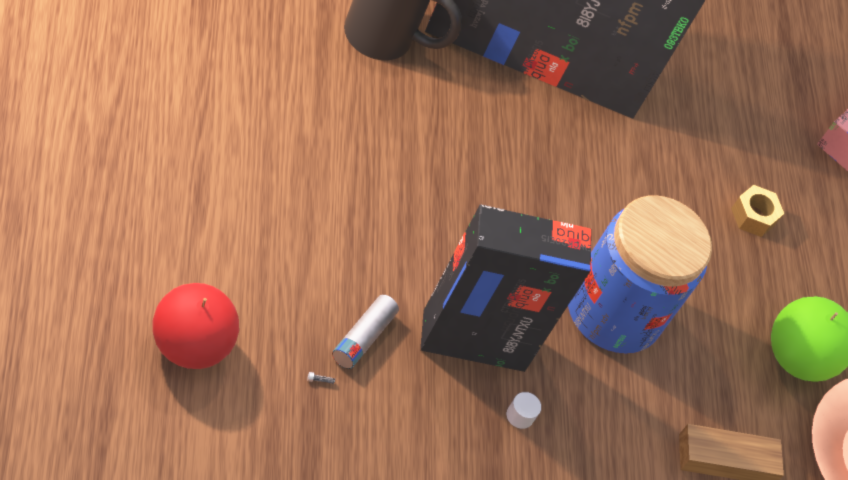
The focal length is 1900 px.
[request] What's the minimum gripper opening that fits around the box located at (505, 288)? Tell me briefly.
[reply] Somewhere near 0.11 m.
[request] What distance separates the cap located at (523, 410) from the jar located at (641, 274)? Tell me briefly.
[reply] Around 0.15 m.
